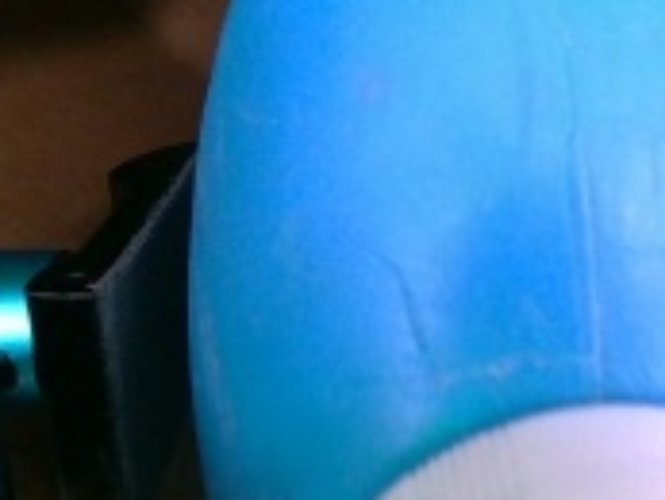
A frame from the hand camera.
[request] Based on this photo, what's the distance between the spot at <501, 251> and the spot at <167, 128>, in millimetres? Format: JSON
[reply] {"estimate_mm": 122}
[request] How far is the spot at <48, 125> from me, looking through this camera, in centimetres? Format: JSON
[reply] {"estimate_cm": 13.9}
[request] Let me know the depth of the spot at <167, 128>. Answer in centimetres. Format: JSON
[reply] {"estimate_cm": 17.0}
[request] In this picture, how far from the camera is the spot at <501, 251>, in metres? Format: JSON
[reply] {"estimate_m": 0.060}
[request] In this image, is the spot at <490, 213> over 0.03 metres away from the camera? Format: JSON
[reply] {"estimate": true}
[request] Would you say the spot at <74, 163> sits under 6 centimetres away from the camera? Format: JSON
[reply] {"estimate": false}
